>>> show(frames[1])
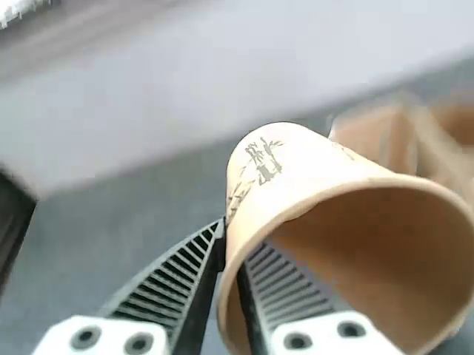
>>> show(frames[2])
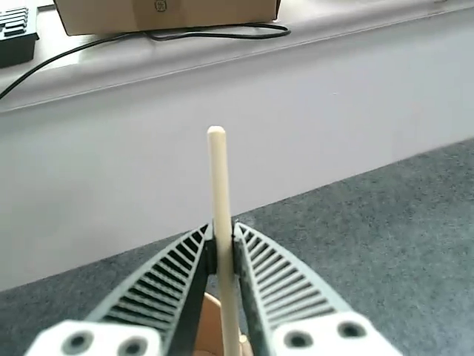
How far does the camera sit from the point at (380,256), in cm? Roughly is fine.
45 centimetres
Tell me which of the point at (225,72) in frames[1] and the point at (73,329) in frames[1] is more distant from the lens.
the point at (225,72) in frames[1]
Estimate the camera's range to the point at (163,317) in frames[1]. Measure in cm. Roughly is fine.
9 centimetres
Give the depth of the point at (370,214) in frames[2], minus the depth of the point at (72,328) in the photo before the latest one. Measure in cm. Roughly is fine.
43 centimetres
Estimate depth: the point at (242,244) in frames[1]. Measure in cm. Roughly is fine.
10 centimetres
